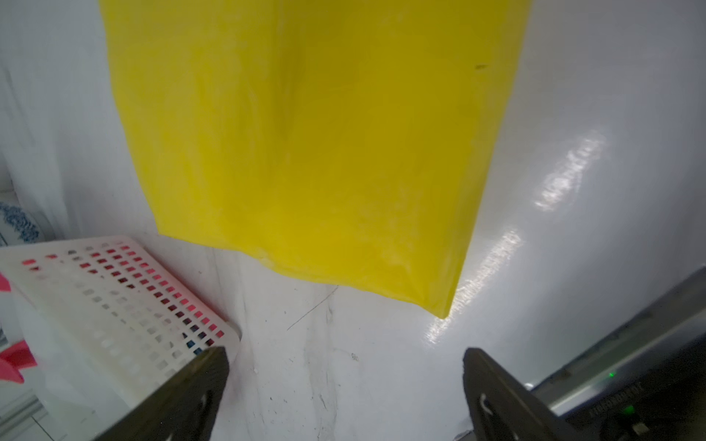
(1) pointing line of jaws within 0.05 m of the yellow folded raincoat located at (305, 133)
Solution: no
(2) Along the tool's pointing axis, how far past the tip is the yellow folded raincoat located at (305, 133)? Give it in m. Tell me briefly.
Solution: About 0.100 m along the axis.
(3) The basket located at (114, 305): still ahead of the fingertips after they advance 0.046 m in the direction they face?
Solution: yes
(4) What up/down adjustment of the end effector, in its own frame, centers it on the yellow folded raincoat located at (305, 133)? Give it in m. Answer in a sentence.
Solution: It's 0.064 m up in the gripper's frame.
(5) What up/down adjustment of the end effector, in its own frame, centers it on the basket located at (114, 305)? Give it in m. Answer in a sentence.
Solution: It's 0.077 m down in the gripper's frame.
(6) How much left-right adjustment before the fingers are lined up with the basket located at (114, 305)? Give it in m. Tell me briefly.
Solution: From here, 0.211 m left.
